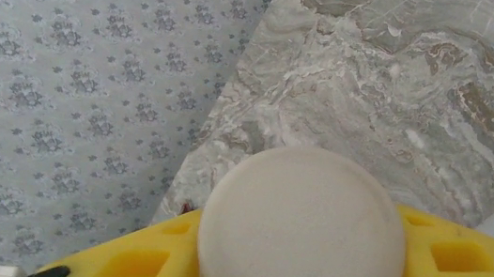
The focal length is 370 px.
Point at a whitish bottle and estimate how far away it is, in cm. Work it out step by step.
Position in the image: (301, 233)
Edges: (198, 229), (403, 229)
Size in pixels = 403 - 198 = 205 px
Actual size ≈ 3.8 cm
Distance from the camera = focal length * actual size / size in pixels = 370 * 3.8 / 205 = 6.9 cm
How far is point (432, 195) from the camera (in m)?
0.41
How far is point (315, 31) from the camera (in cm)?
67.3
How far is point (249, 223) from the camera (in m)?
0.07
